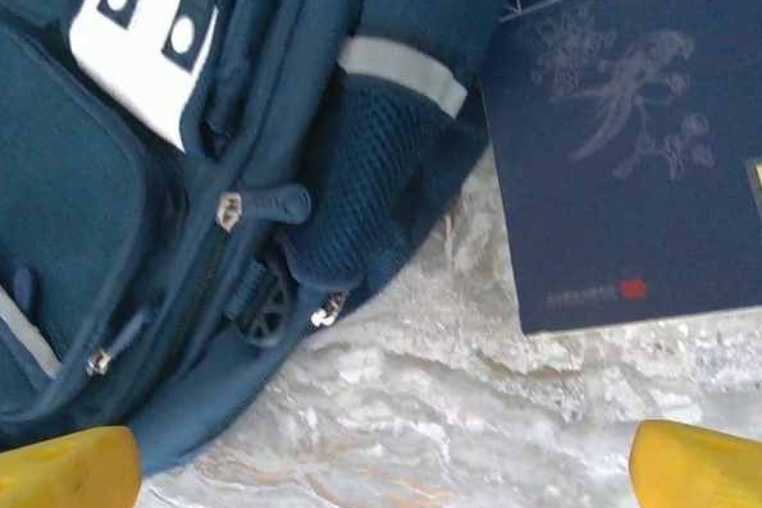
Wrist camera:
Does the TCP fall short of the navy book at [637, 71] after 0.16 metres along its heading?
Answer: Nope
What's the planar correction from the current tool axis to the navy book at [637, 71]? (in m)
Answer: Right by 0.088 metres, up by 0.058 metres
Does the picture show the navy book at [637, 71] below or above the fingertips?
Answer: Above
